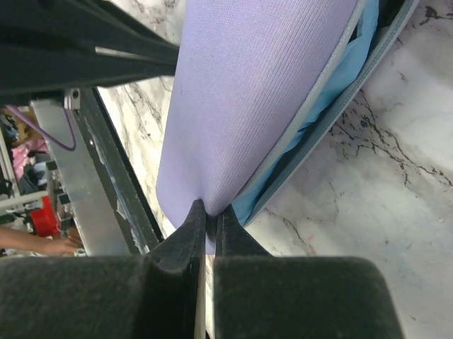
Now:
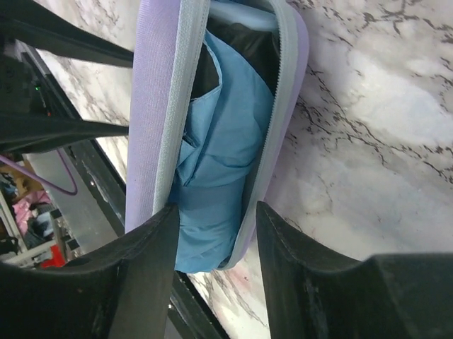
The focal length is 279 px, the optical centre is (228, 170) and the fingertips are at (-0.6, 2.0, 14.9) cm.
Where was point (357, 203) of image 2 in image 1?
[365, 220]
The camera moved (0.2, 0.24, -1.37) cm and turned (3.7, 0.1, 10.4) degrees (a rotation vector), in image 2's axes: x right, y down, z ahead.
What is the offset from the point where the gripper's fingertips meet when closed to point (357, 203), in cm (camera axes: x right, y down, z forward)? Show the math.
In image 1: (365, 220)
Lens distortion: small
Without the rotation = (365, 220) rotated by (-3.7, -0.1, -10.4) degrees = (374, 213)
Parallax in x = 374 - 357 = 17 px
Pixels from centre = 374 - 228 = 146 px
Depth = (focal length * move right - pixels from centre * move ahead) / parallax = (279 * 0.2 - 146 * (-1.37)) / 17 = (55.8 - (-200.02)) / 17 = 255.82 / 17 = 15.0 cm
Right of the camera = (x - centre x) * depth / focal length = (357 - 228) * 15.0 / 279 = 6.9 cm
Down from the camera = (y - centre y) * depth / focal length = (203 - 170) * 15.0 / 279 = 1.8 cm
From the fingertips = (right, down, depth) - fingertips = (6.9, 1.8, 15.0) - (-0.6, 2.0, 14.9) = (7.5, -0.2, 0.1) cm
Between the fingers? no
